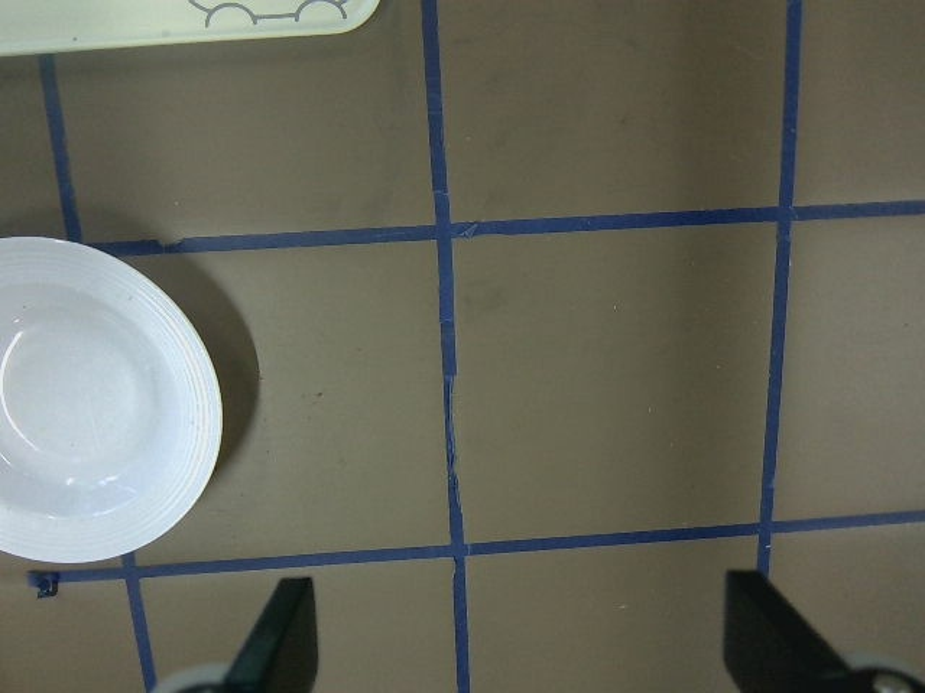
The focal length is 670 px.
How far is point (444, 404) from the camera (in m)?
0.485
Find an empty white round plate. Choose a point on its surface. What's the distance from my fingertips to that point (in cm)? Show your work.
Where the fingertips would meet: pixel (516, 592), depth ≈ 16.0 cm
Empty white round plate: pixel (100, 419), depth ≈ 46.7 cm
Ahead = object depth - fingertip depth = 46.7 - 16.0 = 30.7 cm
Right of the fingertips ≈ -27.0 cm
Down from the fingertips ≈ -0.6 cm
Straight-line distance = √(ahead² + right² + down²) = √(30.7² + (-27.0)² + (-0.6)²) = 40.9 cm
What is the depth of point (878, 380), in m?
0.498
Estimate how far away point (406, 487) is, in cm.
49.7
